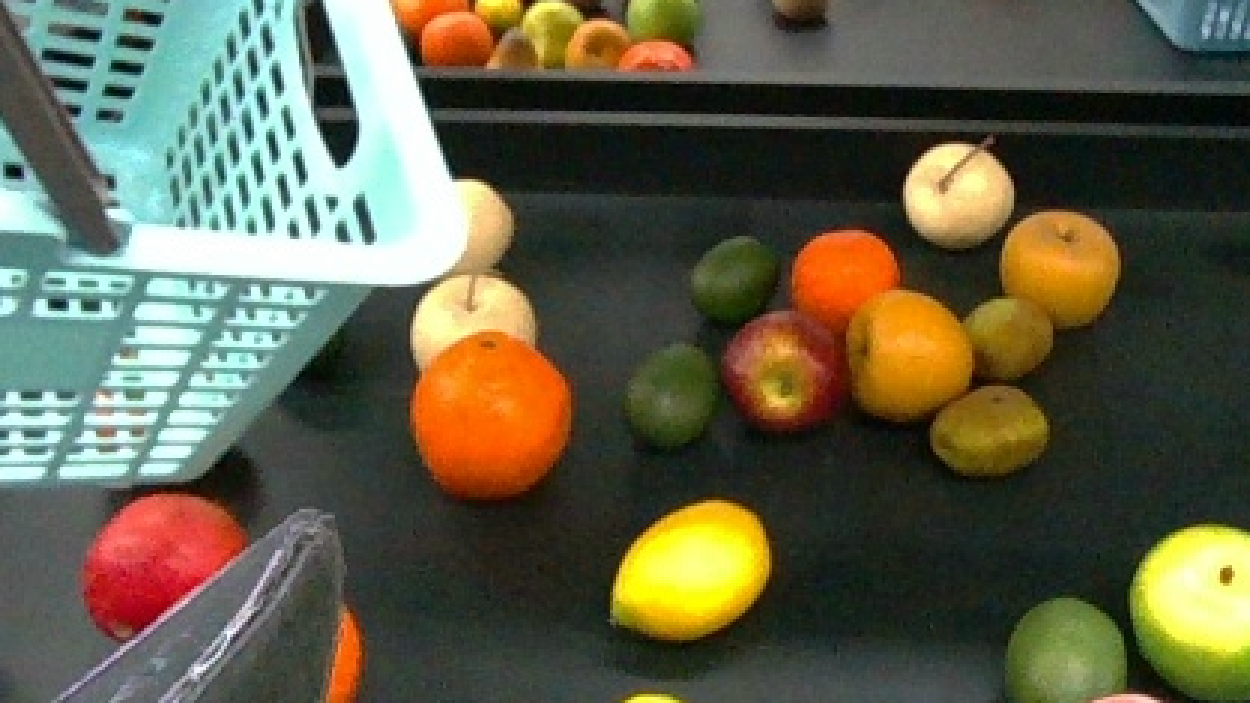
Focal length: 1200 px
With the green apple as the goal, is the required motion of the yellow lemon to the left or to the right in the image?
right
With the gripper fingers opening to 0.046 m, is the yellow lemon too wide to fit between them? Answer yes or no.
yes
